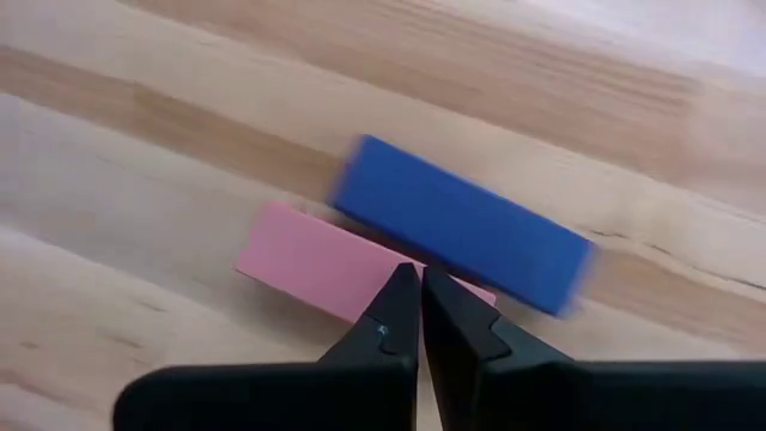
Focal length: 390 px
Operator: Test: the blue block located at (461, 224) width greater than 40 millimetres?
Robot: No
Operator: Estimate the actual length of the blue block located at (461, 224).
Robot: 69 millimetres
Operator: How distant is the blue block located at (461, 224) from the pink block located at (314, 266)?
Robot: 41 millimetres
